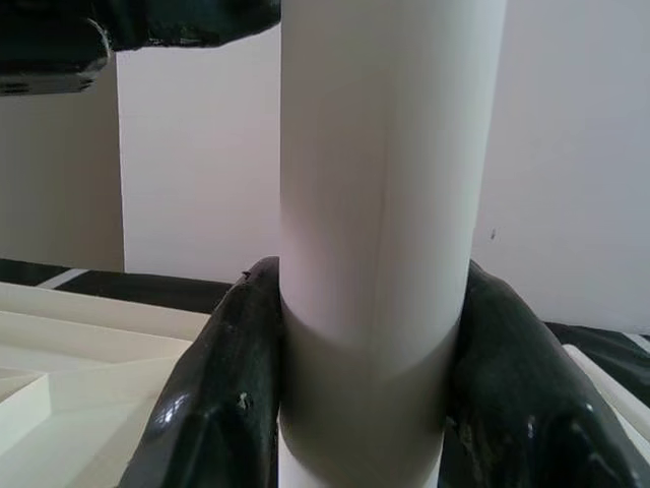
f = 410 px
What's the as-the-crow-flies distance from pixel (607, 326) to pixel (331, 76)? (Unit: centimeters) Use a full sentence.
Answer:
Pixel (607, 326) and pixel (331, 76) are 59.2 centimeters apart.
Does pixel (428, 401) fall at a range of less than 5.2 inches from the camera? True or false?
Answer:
True
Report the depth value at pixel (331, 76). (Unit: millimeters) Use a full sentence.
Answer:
The camera sees pixel (331, 76) at a depth of 60 millimeters.
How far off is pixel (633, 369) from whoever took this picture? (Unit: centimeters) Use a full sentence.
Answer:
The distance between the lens and pixel (633, 369) is 46.2 centimeters.
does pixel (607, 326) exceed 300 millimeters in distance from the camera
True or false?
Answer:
True
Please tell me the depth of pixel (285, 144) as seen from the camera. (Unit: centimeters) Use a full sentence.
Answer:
The distance from the camera to pixel (285, 144) is 6.8 centimeters.
